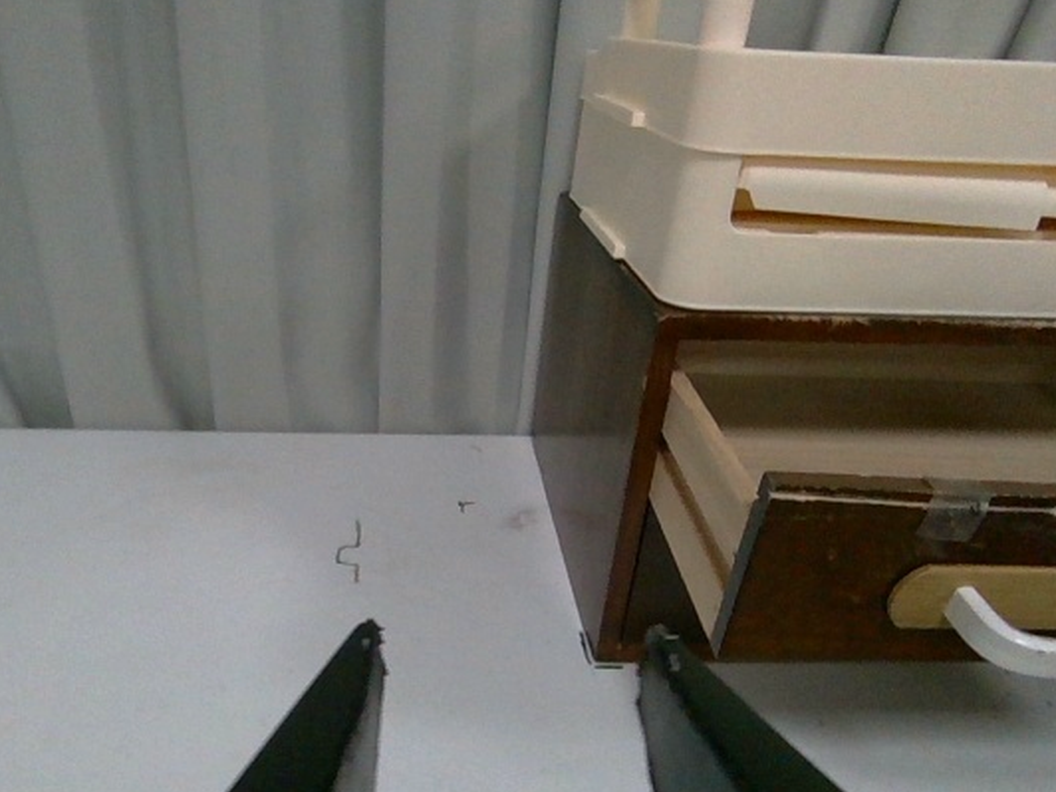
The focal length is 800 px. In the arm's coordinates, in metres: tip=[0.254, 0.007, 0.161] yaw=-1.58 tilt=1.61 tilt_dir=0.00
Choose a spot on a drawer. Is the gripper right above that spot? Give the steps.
Drawer: at (832, 574)
Going straight down, the gripper lands: below the picture
Gap right in the picture: about 0.136 m
Gap up in the picture: about 0.143 m
Picture right, in the arm's axes = (cos(yaw), sin(yaw)) = (cos(-1.58), sin(-1.58)) = (-0.009, -1.000)
Picture up, in the arm's axes = (-sin(yaw), cos(yaw)) = (1.000, -0.009)
Move = gap right * picture right + gap up * picture up = 0.136 * (-0.009, -1.000) + 0.143 * (1.000, -0.009) = (0.142, -0.137) m
New position = tip + move = (0.254, 0.007) + (0.142, -0.137) = (0.396, -0.130) m
Distance to move = sqrt(0.142^2 + (-0.137)^2) = 0.197 m
Lined up (within 0.02 m)? 0.197 >= 0.02, so no
